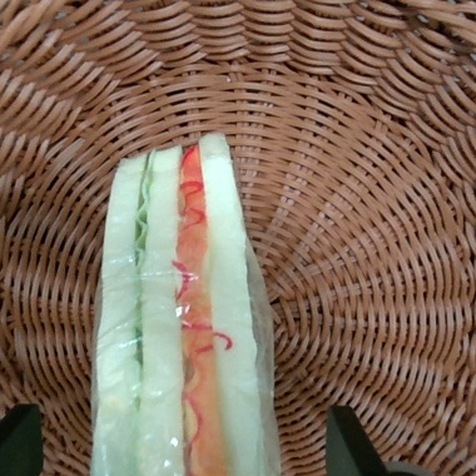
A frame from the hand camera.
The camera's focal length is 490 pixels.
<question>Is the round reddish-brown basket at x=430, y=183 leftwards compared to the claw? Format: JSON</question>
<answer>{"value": false}</answer>
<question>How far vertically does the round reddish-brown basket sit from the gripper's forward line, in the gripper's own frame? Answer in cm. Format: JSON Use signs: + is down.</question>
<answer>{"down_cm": -7.6}</answer>
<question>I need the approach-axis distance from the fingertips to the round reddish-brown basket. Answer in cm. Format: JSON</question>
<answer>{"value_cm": 6.0}</answer>
